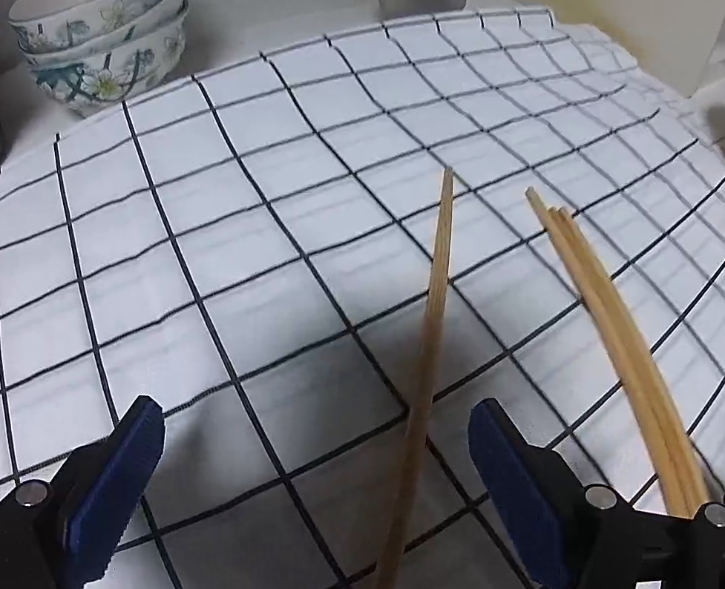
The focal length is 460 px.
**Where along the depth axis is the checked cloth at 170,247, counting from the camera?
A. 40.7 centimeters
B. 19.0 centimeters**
B.

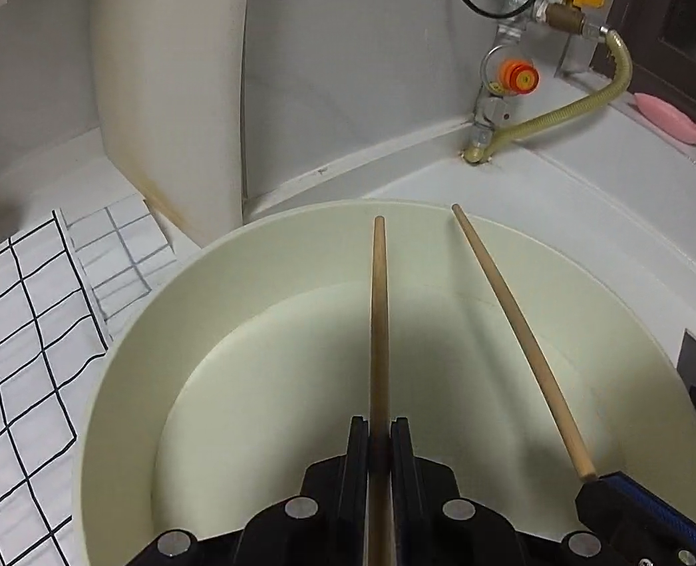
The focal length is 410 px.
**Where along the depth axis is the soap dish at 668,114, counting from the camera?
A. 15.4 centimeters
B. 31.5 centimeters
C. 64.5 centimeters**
B.

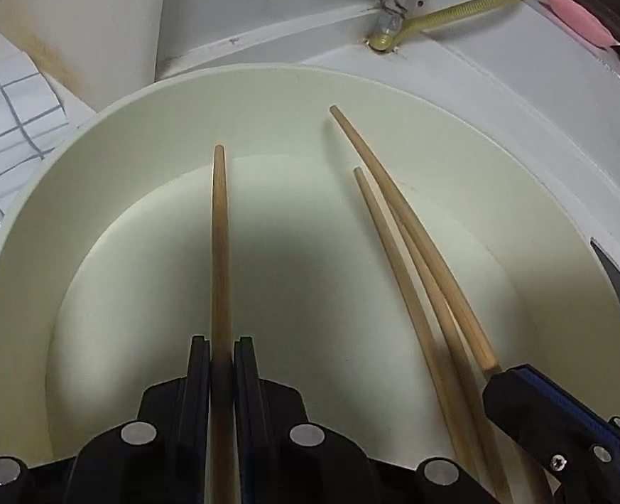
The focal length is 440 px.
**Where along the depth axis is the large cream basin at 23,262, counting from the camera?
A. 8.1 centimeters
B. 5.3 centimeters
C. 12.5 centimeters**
C.

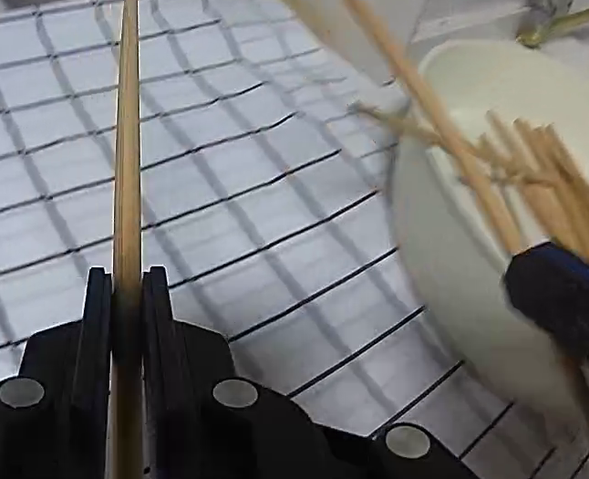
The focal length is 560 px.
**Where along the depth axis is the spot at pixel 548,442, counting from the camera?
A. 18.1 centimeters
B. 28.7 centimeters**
B.

